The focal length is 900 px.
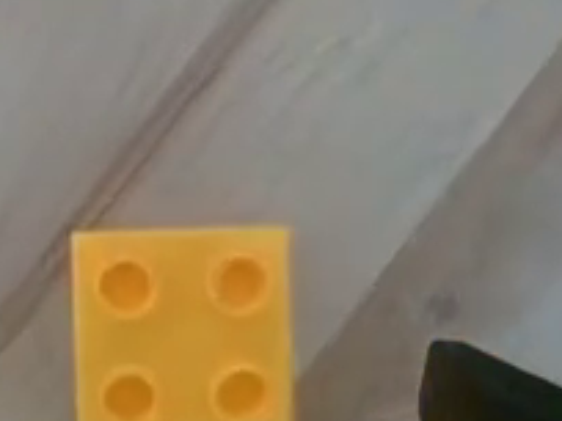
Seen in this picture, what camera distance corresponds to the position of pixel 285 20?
15.3cm

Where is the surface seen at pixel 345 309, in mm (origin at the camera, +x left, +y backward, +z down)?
(-10, -158, 17)

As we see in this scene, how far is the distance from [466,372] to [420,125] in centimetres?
6.7

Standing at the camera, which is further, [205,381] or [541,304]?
[541,304]

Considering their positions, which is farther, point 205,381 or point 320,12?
point 320,12

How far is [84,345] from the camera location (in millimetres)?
128

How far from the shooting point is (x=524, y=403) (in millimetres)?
92

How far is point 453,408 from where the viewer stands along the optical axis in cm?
10.2

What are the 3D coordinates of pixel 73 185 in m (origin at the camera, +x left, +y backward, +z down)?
(0.035, -0.148, -0.004)

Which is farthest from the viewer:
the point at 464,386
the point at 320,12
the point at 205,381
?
the point at 320,12

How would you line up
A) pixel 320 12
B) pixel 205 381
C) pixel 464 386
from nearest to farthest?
pixel 464 386, pixel 205 381, pixel 320 12

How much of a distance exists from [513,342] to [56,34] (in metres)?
0.095

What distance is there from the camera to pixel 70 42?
0.481ft

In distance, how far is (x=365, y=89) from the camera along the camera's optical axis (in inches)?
6.15

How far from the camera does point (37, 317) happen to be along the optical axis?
14.8cm

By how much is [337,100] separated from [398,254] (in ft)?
0.093

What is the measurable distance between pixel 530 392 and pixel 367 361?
6.6 centimetres

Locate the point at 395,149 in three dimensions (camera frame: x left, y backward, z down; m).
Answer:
(-0.018, -0.158, -0.010)

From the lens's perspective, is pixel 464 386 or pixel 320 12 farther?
pixel 320 12

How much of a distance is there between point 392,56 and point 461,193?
0.026 meters

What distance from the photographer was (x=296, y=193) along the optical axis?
0.155 metres

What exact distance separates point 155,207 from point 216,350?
0.099ft

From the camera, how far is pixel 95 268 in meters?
0.128
